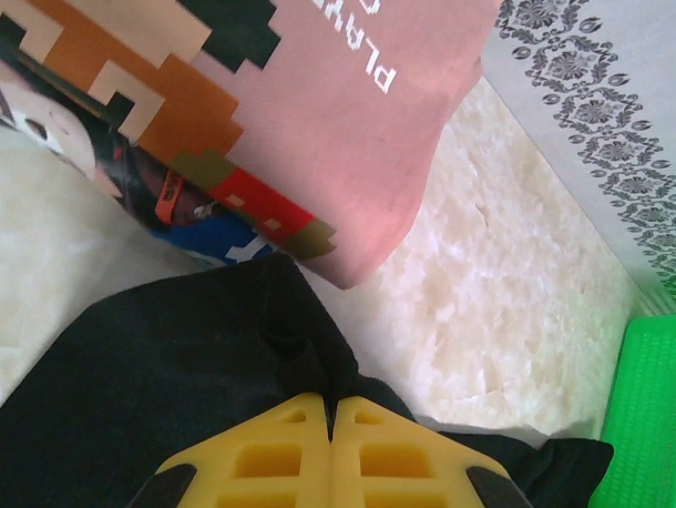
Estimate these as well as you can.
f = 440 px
* **camera distance difference the point at (x=591, y=183) vs the point at (x=662, y=22) (cm):** 18
* **camera distance difference the point at (x=130, y=386) vs the point at (x=204, y=148) (cm):** 6
* **camera distance difference the point at (x=602, y=158) vs the point at (x=149, y=433) (cm):** 23
